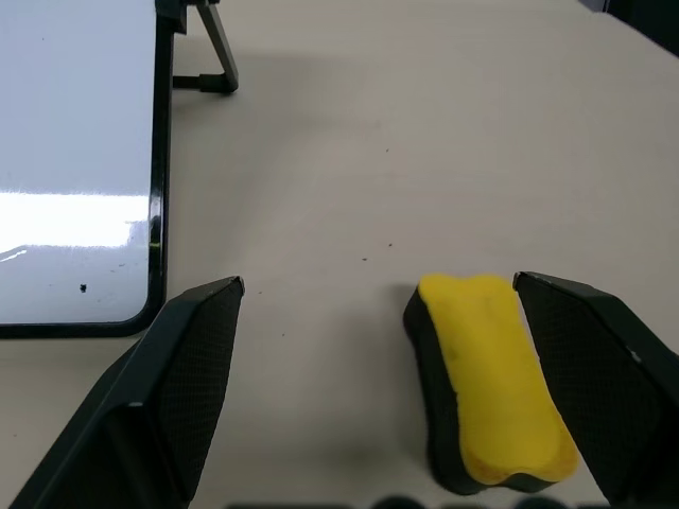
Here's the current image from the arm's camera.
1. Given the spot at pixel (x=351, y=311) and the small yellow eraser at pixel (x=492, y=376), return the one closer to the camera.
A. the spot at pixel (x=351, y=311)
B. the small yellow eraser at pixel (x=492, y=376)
B
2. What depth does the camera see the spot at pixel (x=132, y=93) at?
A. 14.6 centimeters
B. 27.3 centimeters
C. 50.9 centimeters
A
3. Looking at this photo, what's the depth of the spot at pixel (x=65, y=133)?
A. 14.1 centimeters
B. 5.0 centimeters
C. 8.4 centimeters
A
